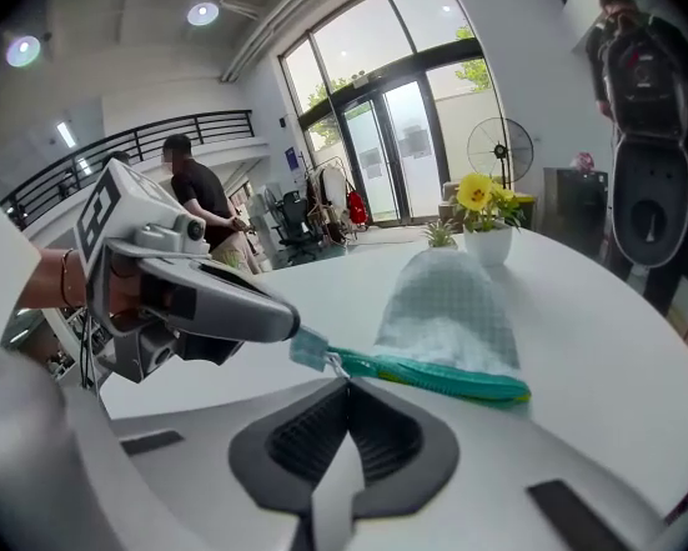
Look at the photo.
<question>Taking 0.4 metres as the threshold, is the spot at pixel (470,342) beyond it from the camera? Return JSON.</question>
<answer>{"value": false}</answer>
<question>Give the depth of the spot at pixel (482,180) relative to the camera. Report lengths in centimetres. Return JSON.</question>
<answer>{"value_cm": 22.6}</answer>
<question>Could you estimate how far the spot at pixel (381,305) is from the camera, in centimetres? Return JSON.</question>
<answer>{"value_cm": 29.2}</answer>
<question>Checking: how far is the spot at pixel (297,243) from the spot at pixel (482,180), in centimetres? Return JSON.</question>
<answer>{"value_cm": 305.1}</answer>
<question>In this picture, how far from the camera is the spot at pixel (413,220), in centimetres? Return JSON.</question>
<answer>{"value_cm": 319.8}</answer>
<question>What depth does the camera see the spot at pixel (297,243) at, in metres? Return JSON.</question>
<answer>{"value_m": 3.087}</answer>
